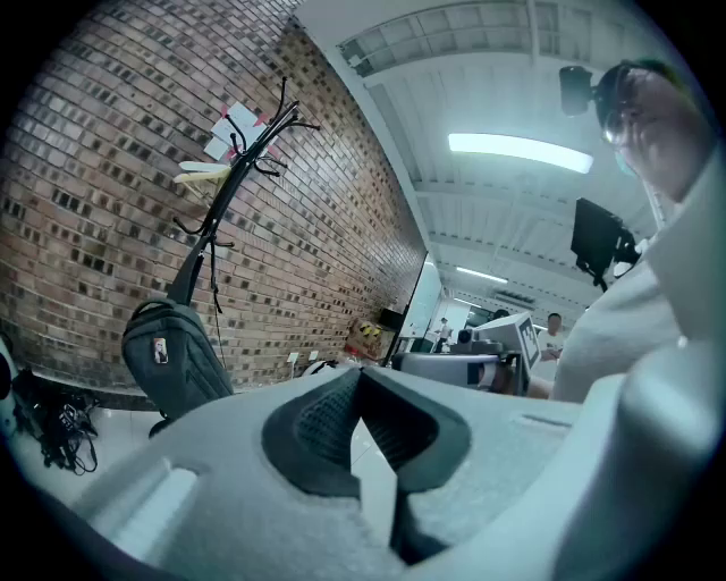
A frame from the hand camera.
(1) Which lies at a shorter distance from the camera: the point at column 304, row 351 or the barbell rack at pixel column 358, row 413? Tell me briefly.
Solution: No barbell rack in view, so I can't say.
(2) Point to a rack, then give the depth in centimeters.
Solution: column 234, row 170, 45.7 cm
